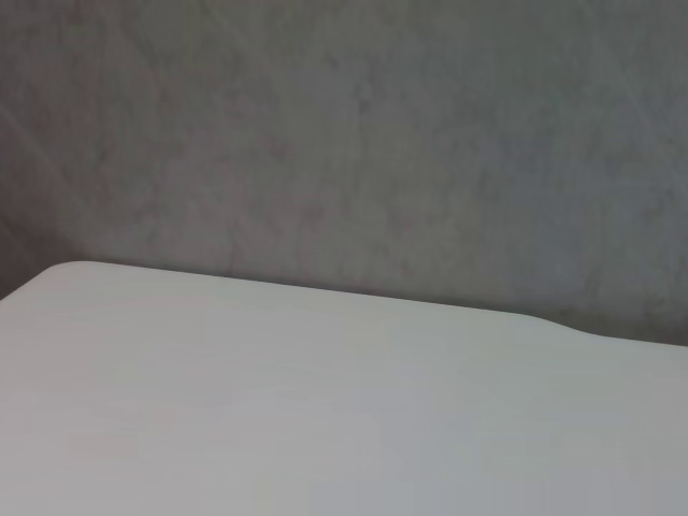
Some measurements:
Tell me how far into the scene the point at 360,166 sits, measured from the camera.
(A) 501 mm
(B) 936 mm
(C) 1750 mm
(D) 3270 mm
(A)
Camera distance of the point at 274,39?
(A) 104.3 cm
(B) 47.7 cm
(B)
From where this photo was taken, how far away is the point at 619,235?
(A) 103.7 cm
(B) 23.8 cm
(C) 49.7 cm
(C)
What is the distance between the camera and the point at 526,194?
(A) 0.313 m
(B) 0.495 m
(B)
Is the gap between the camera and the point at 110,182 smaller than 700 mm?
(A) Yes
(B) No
(A)
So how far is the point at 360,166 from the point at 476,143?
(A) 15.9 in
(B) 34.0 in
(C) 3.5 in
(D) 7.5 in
(C)
